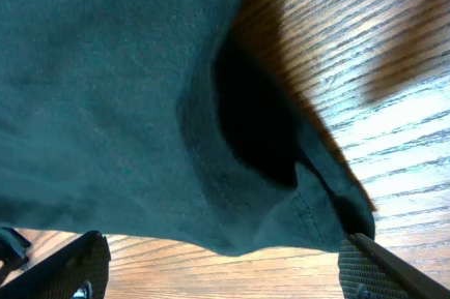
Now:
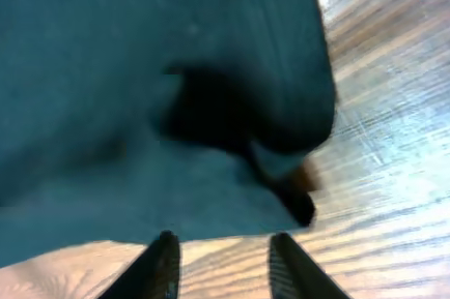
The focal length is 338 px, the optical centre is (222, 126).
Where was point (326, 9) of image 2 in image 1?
out of view
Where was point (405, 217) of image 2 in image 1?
[344, 132]
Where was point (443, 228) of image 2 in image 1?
[383, 141]
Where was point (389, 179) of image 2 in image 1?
[327, 86]
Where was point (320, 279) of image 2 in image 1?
on the gripper
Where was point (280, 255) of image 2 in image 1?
on the gripper
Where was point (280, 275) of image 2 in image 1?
on the gripper
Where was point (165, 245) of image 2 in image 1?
on the gripper
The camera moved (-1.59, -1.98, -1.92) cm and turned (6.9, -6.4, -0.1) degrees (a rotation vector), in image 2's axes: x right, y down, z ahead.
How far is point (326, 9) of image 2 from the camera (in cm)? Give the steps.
In image 1: out of view, so can't triangulate
Estimated depth ≈ 10.4 cm
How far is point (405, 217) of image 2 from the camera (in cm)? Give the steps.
In image 1: (344, 132)
Lens distortion: small
With the camera's turn undone = (344, 132) rotated by (-6.9, 6.4, 0.1) degrees = (390, 175)
Disparity in y = 175 - 217 = -42 px
Pixels from centre = 175 - 126 = 49 px
Depth = (focal length * move down - pixels from centre * move ahead) / disparity = (338 * (-1.98) - 49 * (-1.92)) / (-42) = (-669.24 - (-94.08)) / (-42) = -575.16 / (-42) = 13.7 cm
